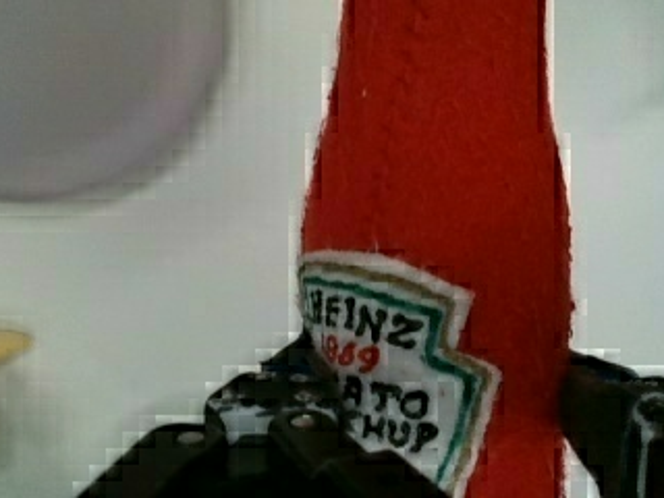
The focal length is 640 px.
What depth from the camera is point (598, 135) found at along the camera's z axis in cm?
41.3

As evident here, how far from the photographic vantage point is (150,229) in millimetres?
383

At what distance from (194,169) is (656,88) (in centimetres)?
29.9

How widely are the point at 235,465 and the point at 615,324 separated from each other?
1.120 feet

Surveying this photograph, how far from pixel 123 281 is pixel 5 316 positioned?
7.2 cm

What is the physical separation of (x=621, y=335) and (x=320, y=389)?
31.8 centimetres

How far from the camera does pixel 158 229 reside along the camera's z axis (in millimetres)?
383

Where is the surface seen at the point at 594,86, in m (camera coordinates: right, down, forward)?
(0.168, -0.105, 0.419)

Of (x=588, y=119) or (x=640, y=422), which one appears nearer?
(x=640, y=422)

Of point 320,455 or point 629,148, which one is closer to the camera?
point 320,455

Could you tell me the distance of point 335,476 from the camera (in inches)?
3.36

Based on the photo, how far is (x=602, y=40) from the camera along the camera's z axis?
42.4 centimetres

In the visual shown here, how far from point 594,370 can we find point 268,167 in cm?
27.5

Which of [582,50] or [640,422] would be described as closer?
[640,422]

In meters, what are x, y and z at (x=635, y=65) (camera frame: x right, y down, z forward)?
(0.196, -0.119, 0.422)

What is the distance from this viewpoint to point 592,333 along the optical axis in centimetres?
39.0

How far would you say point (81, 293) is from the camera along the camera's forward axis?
378 millimetres

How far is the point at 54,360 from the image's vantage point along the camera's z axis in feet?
1.212

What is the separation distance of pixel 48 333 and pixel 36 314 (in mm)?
14

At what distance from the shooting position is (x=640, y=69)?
0.421 m

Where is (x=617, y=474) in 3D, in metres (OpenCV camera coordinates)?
(0.055, 0.044, 0.127)
